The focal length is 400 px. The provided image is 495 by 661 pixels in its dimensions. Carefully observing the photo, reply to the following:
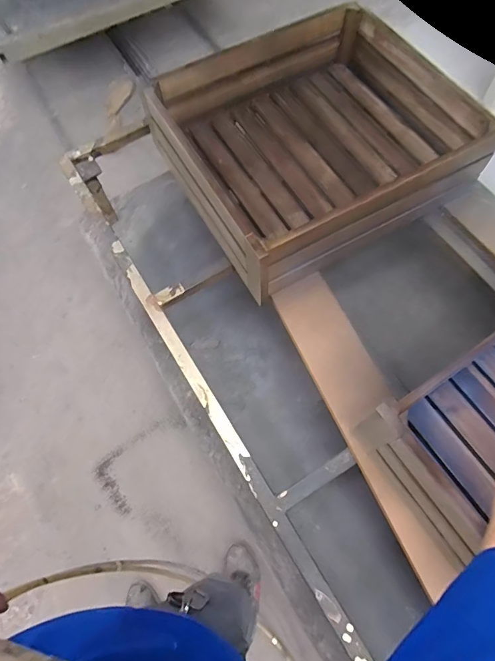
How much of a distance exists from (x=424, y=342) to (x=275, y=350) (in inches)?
15.51

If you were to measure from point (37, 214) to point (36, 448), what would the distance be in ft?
3.211

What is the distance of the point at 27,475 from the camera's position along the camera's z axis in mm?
1347

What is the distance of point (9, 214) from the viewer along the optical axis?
1730 mm

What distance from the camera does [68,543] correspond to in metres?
1.248

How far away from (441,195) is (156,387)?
1051 mm

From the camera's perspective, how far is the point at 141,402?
1.416 meters

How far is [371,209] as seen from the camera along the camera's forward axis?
2.436ft

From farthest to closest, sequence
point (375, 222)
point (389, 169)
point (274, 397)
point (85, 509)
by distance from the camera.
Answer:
point (85, 509) → point (274, 397) → point (389, 169) → point (375, 222)

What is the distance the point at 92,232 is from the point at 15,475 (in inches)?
33.79

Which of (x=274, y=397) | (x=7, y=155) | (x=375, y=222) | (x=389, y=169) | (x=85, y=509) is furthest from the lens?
(x=7, y=155)

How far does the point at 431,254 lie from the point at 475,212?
0.157 m

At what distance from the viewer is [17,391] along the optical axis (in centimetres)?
146.3

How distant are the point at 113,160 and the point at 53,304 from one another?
0.618 m

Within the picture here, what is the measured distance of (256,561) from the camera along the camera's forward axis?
118.3 centimetres

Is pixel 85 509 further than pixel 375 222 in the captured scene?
Yes

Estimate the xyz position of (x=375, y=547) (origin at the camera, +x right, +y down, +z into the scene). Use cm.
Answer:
(27.4, 46.7, 84.6)

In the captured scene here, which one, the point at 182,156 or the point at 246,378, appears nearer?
the point at 182,156

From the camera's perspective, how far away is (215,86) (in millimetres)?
942

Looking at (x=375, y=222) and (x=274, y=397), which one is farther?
(x=274, y=397)

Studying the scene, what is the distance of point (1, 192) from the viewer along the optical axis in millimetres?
1777

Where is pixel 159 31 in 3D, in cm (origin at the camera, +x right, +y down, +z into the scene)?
(-38.7, -132.0, 180.2)

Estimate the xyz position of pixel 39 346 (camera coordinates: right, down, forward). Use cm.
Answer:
(-78.1, 6.3, 151.5)
